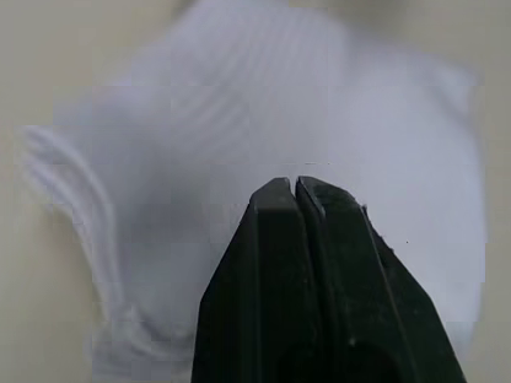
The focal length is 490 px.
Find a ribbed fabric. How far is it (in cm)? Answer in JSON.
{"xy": [258, 90], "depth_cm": 12.7}
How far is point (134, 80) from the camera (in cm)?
12.3
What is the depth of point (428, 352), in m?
0.057
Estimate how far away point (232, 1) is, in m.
0.159
